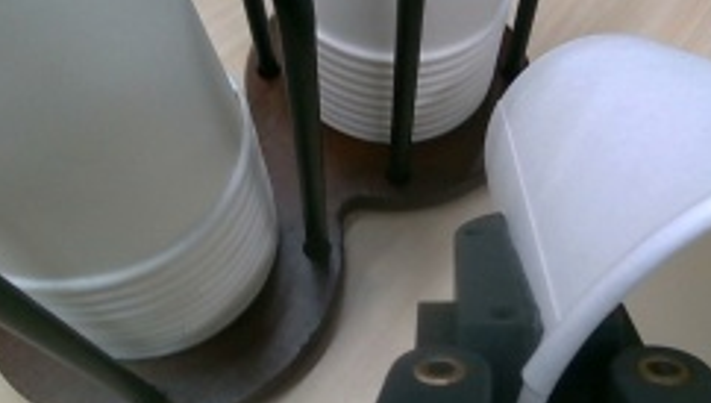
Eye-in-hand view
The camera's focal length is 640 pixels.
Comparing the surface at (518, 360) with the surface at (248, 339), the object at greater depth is the surface at (248, 339).
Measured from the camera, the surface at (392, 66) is 19cm away.
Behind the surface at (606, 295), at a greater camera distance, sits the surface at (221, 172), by 9cm.
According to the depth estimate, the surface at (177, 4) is 13cm from the camera.
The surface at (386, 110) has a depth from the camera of 21cm.
